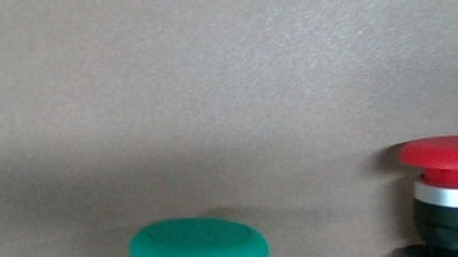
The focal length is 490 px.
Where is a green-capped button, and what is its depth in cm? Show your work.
Position in the image: (198, 253)
Endpoints: (131, 255), (267, 255)
Span in the image = 267 - 131 = 136 px
True span: about 3.7 cm
Depth = focal length * true span / span in the image = 490 * 3.7 / 136 = 13.3 cm
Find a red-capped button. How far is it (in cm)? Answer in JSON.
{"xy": [454, 161], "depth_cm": 13.4}
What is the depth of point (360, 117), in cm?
15.9
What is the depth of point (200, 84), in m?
0.154
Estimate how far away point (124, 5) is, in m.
0.149
